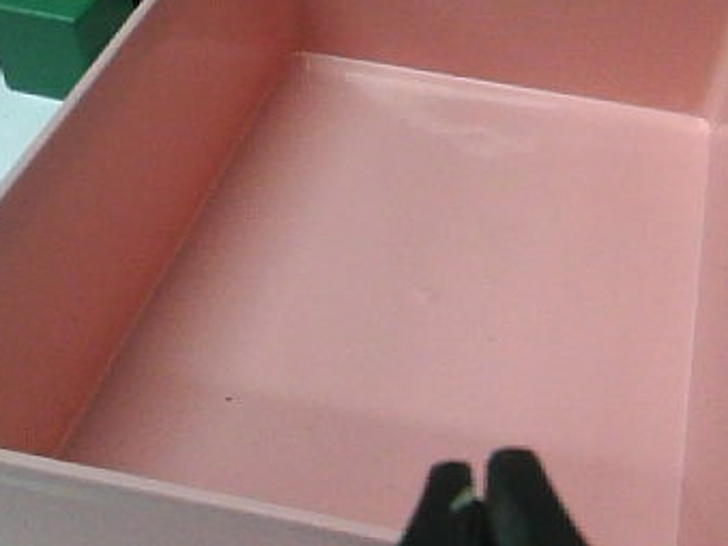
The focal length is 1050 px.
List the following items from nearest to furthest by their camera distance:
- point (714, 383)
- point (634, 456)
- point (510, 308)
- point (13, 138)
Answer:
point (714, 383)
point (634, 456)
point (510, 308)
point (13, 138)

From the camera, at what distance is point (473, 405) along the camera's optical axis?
1.301 ft

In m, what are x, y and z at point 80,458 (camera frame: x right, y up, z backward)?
(-0.098, -0.065, -0.387)

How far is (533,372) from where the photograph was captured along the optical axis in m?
0.407

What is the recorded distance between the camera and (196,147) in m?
0.458

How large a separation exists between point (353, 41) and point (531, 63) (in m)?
0.091

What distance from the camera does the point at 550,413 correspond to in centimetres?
39.3

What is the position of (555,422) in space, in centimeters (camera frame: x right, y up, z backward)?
(7.1, -5.6, -39.1)

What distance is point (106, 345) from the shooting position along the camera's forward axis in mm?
410

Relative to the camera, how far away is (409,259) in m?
0.449

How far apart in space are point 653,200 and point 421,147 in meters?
0.111

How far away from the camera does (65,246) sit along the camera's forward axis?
372 mm

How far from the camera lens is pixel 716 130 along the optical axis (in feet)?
1.615

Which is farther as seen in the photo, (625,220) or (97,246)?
(625,220)

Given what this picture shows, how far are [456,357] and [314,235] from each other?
0.089 m

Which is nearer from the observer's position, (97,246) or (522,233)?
(97,246)

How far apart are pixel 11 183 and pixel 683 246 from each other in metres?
0.271

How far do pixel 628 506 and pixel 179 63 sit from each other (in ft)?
0.796

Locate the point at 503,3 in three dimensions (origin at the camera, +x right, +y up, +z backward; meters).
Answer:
(0.066, 0.128, -0.495)

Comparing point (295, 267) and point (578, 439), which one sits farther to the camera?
point (295, 267)

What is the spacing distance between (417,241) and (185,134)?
106 millimetres

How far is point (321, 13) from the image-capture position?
52.9 cm

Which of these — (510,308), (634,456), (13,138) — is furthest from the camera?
(13,138)
